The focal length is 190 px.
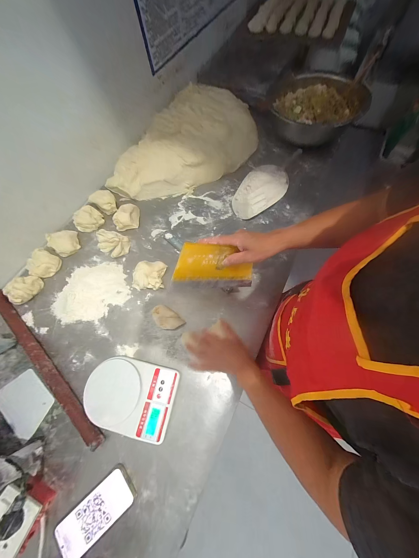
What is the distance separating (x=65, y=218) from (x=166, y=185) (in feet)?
1.29

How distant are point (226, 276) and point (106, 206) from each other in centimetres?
53.4

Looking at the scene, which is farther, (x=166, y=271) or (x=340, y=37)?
(x=340, y=37)

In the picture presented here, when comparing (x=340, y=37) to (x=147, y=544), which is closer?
(x=147, y=544)

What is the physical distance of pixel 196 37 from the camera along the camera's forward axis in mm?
958

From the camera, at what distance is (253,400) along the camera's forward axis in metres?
0.35

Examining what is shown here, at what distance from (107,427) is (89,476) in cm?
10.1

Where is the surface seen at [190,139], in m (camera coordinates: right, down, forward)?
(-0.069, -0.496, 0.674)

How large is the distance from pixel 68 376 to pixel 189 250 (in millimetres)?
472

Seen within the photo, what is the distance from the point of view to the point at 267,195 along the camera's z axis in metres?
0.63

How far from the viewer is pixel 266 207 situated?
2.110 ft

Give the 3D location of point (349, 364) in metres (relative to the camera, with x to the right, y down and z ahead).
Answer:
(0.141, 0.087, 0.192)

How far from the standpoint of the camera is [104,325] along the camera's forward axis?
547 millimetres

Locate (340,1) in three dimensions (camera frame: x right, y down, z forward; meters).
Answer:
(0.876, -1.854, 1.270)

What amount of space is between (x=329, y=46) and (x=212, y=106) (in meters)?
1.40

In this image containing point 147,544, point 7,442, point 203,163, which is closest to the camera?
point 147,544

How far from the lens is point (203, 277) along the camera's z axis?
43.9 centimetres

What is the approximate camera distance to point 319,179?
0.70 m

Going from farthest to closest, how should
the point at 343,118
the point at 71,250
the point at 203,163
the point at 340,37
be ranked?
1. the point at 340,37
2. the point at 343,118
3. the point at 203,163
4. the point at 71,250

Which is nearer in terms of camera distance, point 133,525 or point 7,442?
point 133,525

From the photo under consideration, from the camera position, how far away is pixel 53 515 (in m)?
0.40

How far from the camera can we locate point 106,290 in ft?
1.90

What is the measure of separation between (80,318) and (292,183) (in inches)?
33.61
